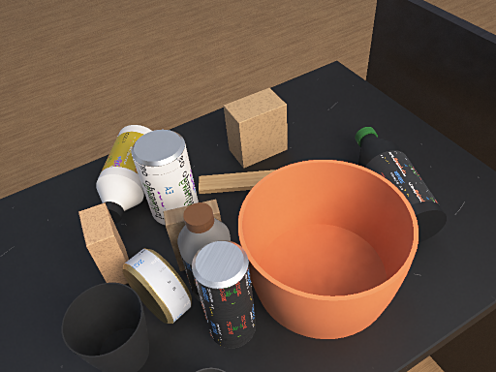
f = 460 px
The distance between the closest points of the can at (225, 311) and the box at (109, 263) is 114 millimetres.
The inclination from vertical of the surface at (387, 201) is 3 deg.
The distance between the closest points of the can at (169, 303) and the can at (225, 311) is 17 millimetres.
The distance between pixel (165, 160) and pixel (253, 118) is 157 millimetres.
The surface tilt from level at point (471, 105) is 90 deg.
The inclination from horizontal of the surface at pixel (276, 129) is 90 deg.
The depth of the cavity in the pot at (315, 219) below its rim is 103 millimetres.
